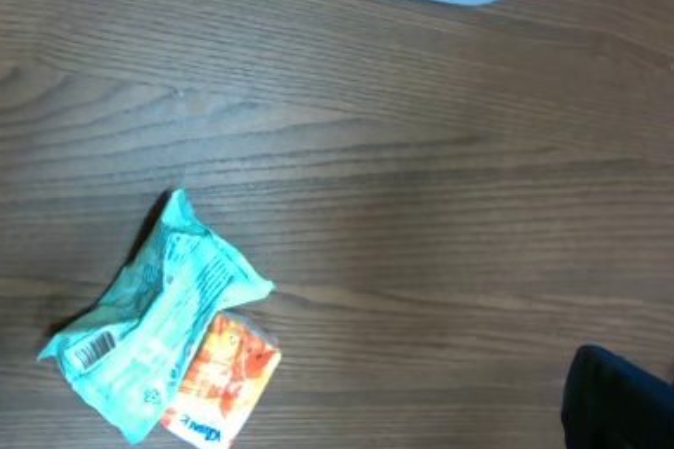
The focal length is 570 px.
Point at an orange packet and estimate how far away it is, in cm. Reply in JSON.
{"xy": [238, 359], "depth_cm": 34.1}
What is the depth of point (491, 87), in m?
0.43
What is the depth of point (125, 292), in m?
0.34
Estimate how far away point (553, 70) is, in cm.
45.1
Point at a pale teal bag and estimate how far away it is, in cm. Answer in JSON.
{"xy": [125, 349], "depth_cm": 32.0}
